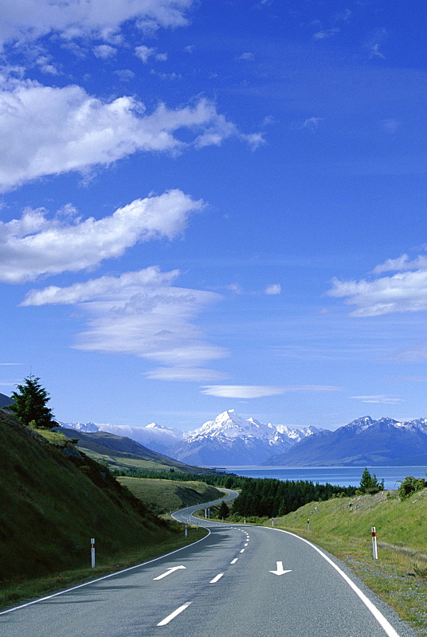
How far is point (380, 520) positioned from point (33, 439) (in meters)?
27.0

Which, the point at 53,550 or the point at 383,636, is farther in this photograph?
the point at 53,550

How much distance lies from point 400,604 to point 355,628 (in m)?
2.69

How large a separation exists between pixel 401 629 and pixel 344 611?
2046mm

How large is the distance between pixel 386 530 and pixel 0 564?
99.1 ft

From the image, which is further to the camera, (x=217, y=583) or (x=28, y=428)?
(x=28, y=428)

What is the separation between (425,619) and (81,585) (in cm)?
1084

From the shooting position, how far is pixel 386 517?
147 ft

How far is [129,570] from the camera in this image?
21.5 m

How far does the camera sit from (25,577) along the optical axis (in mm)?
19657

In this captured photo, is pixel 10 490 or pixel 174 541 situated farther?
pixel 174 541

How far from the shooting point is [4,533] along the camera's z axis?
21.4m

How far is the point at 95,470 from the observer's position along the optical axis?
46547 millimetres

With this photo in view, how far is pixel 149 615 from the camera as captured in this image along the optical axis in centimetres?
1145

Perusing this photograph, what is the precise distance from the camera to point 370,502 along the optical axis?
2198 inches

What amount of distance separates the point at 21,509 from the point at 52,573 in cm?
413

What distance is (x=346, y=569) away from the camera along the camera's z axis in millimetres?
19170

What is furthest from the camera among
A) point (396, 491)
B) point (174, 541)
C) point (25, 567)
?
point (396, 491)

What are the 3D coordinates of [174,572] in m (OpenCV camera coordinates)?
(-1.35, 8.68, 19.93)

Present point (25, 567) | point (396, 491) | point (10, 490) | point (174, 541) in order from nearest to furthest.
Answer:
point (25, 567), point (10, 490), point (174, 541), point (396, 491)

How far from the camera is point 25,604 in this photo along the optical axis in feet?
46.3

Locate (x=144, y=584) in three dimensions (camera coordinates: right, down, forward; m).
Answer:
(-1.96, 7.61, 16.62)

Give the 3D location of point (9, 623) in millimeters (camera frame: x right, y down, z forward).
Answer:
(-4035, 6030, 11480)
